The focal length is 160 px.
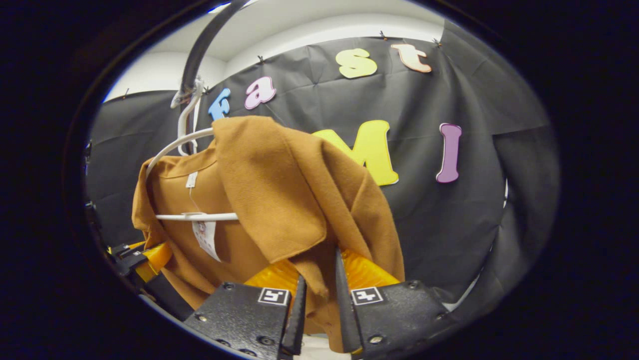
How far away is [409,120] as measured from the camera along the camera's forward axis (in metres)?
0.553

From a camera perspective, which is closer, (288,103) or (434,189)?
(434,189)

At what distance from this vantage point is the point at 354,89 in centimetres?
61.1

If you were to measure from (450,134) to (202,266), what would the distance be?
900 mm

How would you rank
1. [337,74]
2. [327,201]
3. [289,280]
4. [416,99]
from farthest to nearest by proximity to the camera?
[337,74] → [416,99] → [327,201] → [289,280]

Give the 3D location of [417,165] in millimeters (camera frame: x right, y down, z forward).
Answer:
(392, -83, 568)

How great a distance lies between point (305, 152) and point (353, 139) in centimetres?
56.4

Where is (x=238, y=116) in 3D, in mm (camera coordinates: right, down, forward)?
(-480, -448, 776)

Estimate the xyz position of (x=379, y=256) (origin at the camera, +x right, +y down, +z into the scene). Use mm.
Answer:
(51, 71, 120)

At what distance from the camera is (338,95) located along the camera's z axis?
0.634 m

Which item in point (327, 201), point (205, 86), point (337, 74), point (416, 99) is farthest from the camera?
point (205, 86)

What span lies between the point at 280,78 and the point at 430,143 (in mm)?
851

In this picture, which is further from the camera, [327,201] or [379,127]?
[379,127]

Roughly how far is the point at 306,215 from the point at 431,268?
37.68 inches

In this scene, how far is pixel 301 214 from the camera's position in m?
0.112

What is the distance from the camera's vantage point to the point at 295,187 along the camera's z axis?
0.376ft

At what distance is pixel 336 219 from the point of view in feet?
0.371

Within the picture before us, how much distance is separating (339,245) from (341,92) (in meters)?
0.740

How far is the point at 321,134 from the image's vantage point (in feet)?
2.159

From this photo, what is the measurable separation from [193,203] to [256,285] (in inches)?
5.35

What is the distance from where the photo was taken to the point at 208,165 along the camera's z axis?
143mm

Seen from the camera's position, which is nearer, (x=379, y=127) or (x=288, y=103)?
(x=379, y=127)

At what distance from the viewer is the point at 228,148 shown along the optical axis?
0.108 m
